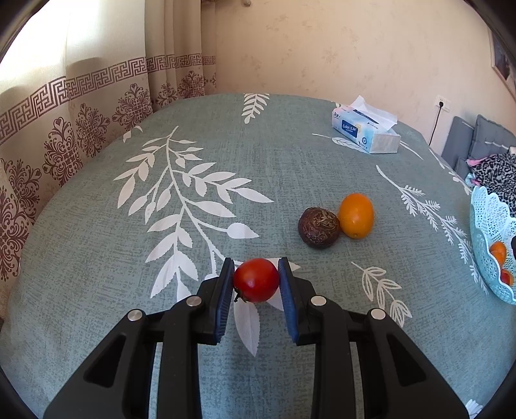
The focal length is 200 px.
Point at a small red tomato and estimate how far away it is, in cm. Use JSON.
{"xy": [257, 278], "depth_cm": 10.6}
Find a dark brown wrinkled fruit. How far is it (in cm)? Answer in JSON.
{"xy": [318, 226], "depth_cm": 15.9}
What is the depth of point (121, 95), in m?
0.345
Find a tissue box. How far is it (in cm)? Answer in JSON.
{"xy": [361, 128], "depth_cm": 29.3}
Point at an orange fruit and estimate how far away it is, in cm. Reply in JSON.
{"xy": [355, 216], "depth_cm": 15.9}
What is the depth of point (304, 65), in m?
0.826
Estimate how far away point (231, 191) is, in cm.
21.5
